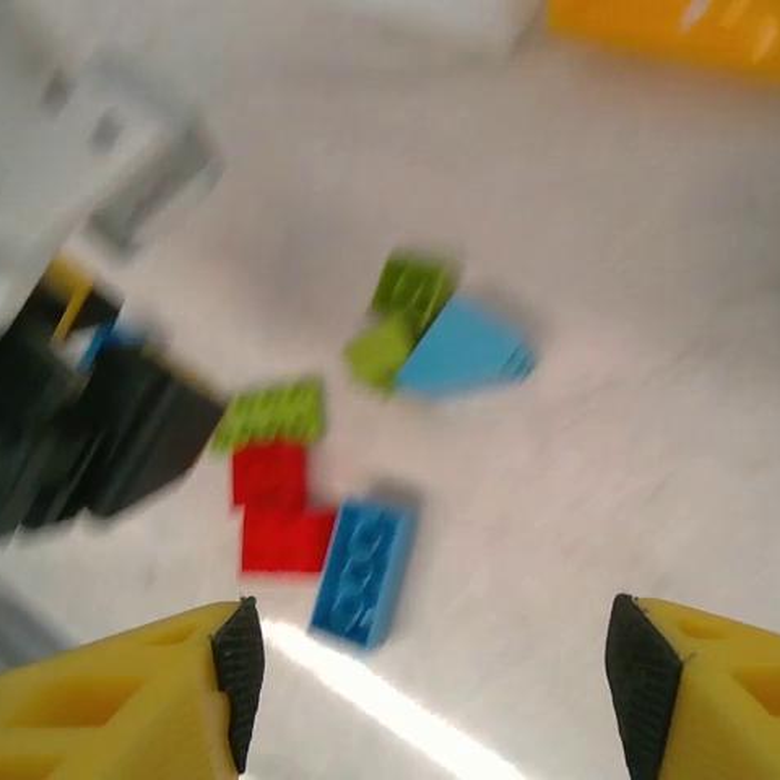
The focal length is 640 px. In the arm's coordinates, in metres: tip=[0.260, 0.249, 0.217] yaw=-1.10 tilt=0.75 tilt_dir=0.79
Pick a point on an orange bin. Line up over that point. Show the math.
Orange bin: pixel (775, 41)
Spot straight below the gripper: (560, 577)
Gap right in the image: about 0.103 m
Gap up in the image: about 0.209 m
Image right, in the arm's axes = (cos(yaw), sin(yaw)) = (cos(-1.10), sin(-1.10)) = (0.454, -0.891)
Image up, in the arm's axes = (-sin(yaw), cos(yaw)) = (0.891, 0.454)
Move = gap right * image right + gap up * image up = 0.103 * (0.454, -0.891) + 0.209 * (0.891, 0.454) = (0.233, 0.003) m
Target = tip + move = (0.260, 0.249) + (0.233, 0.003) = (0.493, 0.252) m
Distance to move = sqrt(0.233^2 + 0.003^2) = 0.233 m
Lined up before the move (within 0.02 m)? 0.233 >= 0.02, so no
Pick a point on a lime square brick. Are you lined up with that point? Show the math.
Lime square brick: pixel (288, 410)
Spot straight below the gripper: (560, 577)
Gap right in the image: about -0.131 m
Gap up in the image: about 0.081 m
Image right, in the arm's axes = (cos(yaw), sin(yaw)) = (cos(-1.10), sin(-1.10)) = (0.454, -0.891)
Image up, in the arm's axes = (-sin(yaw), cos(yaw)) = (0.891, 0.454)
Move = gap right * image right + gap up * image up = -0.131 * (0.454, -0.891) + 0.081 * (0.891, 0.454) = (0.013, 0.153) m
Target = tip + move = (0.260, 0.249) + (0.013, 0.153) = (0.273, 0.402) m
Distance to move = sqrt(0.013^2 + 0.153^2) = 0.154 m
Lined up (within 0.02 m)? 0.154 >= 0.02, so no
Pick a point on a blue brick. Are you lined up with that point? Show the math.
Blue brick: pixel (371, 545)
Spot straight below the gripper: (560, 577)
Gap right in the image: about -0.082 m
Gap up in the image: about 0.014 m
Image right, in the arm's axes = (cos(yaw), sin(yaw)) = (cos(-1.10), sin(-1.10)) = (0.454, -0.891)
Image up, in the arm's axes = (-sin(yaw), cos(yaw)) = (0.891, 0.454)
Move = gap right * image right + gap up * image up = -0.082 * (0.454, -0.891) + 0.014 * (0.891, 0.454) = (-0.025, 0.079) m
Target = tip + move = (0.260, 0.249) + (-0.025, 0.079) = (0.235, 0.328) m
Distance to move = sqrt((-0.025)^2 + 0.079^2) = 0.083 m
Lined up (within 0.02 m)? 0.083 >= 0.02, so no
